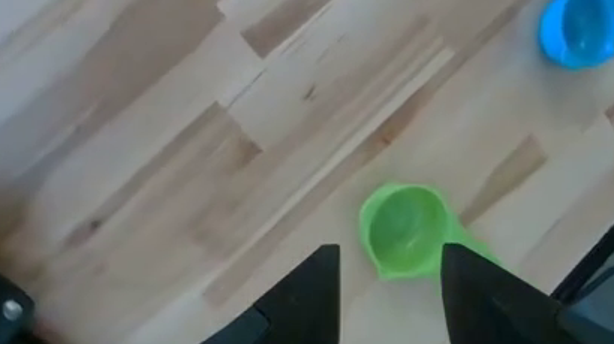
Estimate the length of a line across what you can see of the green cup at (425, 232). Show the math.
Actual size ~ 6.4 cm
Edges: (417, 186), (434, 274)
Apparent size = sqrt((434 - 417)**2 + (274 - 186)**2) = 90 px
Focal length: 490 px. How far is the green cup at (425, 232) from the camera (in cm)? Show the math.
Depth = focal length * actual size / apparent size = 490 * 6.4 / 90 = 34.8 cm
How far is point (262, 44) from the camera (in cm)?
31.5
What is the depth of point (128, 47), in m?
0.29
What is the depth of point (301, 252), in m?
0.35
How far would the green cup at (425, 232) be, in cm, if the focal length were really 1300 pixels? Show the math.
Depth = focal length * actual size / apparent size = 1300 * 6.4 / 90 = 92.4 cm
